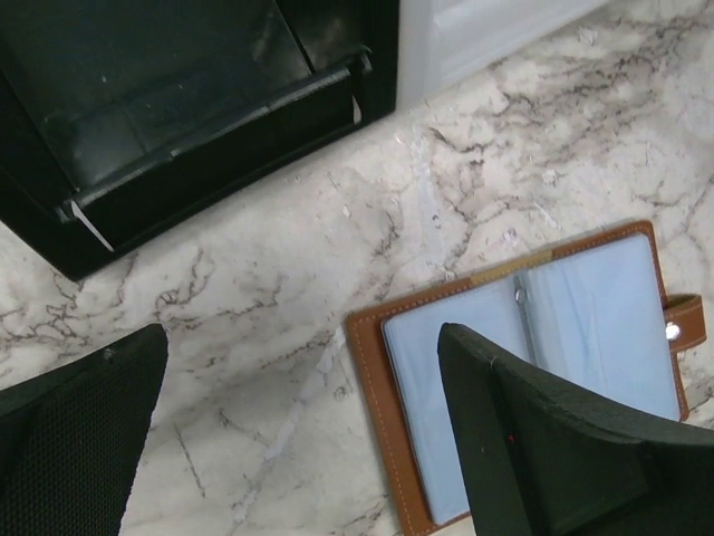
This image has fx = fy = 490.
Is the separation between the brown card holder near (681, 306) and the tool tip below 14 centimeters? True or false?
False.
